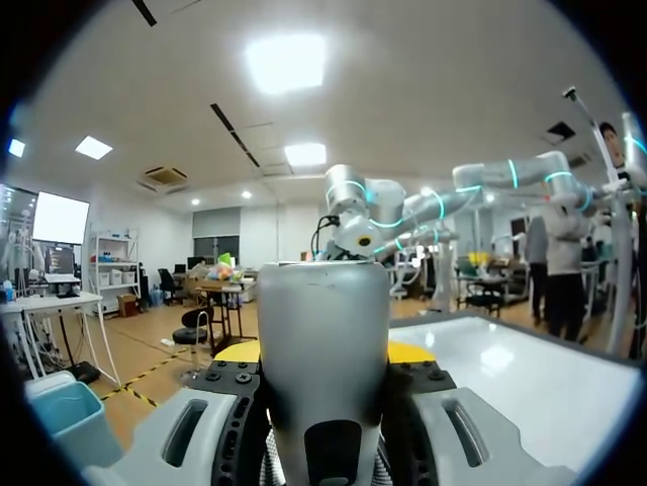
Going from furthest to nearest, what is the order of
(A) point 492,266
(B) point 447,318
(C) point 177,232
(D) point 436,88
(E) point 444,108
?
(C) point 177,232
(A) point 492,266
(E) point 444,108
(D) point 436,88
(B) point 447,318

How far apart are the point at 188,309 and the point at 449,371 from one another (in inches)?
184.38

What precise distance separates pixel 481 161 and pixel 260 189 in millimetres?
4422

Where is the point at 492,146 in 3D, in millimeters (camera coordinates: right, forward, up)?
(2599, 2340, 1644)

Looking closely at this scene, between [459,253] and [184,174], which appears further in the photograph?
[459,253]

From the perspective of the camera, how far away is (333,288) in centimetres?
6.6

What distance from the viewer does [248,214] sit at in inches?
192.30

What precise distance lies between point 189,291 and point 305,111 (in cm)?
428.4

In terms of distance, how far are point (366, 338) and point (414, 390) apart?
0.026 metres

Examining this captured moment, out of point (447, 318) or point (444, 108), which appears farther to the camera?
point (444, 108)

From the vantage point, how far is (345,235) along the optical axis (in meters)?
0.397

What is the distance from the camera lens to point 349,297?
0.067m

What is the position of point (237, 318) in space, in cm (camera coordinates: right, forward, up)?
(-151.8, 320.4, -113.1)

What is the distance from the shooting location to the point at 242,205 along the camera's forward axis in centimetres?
490.8

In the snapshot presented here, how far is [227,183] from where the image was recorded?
3784 mm

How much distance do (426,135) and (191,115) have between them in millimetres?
3011

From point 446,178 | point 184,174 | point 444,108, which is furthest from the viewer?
point 446,178

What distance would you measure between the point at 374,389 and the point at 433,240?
200.2 cm

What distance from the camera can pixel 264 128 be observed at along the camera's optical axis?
2275 mm

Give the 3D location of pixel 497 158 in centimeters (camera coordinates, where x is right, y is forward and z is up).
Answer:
(303.3, 267.3, 164.4)

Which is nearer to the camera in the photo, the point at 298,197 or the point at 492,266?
the point at 492,266

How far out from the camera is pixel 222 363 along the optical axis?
0.073m

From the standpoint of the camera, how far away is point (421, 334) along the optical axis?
51.7 centimetres
